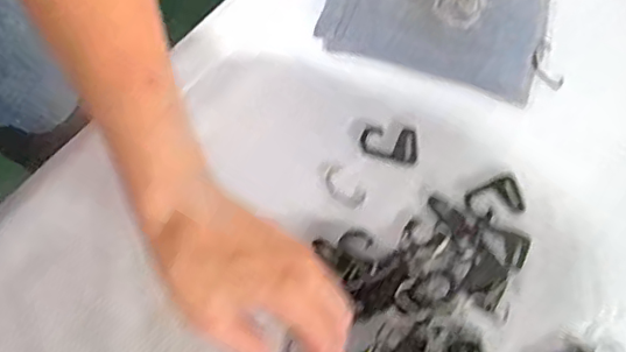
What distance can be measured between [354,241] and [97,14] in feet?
0.817

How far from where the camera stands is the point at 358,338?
446 mm

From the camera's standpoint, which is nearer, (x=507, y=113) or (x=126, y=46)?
(x=126, y=46)

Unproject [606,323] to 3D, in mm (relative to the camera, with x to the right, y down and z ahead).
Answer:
(197, 99, 458)

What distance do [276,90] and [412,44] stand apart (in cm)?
11.0

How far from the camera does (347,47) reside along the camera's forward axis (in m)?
0.524

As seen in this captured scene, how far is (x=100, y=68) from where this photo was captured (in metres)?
0.295

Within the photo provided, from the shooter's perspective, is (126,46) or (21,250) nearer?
(126,46)

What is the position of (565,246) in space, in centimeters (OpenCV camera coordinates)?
(17.8, 5.0, 47.9)

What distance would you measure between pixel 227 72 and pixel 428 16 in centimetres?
15.9

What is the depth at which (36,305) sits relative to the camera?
17.32 inches

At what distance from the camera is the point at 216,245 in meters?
0.313

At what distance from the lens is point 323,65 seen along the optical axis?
527 millimetres

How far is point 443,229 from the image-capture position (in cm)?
47.6

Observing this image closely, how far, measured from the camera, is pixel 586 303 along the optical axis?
0.462m

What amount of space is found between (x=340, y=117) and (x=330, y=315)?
0.200 meters

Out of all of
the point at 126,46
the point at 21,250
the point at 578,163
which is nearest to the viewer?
the point at 126,46

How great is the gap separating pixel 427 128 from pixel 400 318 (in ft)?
0.481

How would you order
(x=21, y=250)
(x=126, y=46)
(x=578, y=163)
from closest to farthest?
1. (x=126, y=46)
2. (x=21, y=250)
3. (x=578, y=163)

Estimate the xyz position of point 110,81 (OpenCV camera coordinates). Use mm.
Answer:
(-92, -43, 297)

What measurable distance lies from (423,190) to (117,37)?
0.888 feet

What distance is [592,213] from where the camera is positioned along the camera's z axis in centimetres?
48.7

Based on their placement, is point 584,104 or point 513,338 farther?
point 584,104
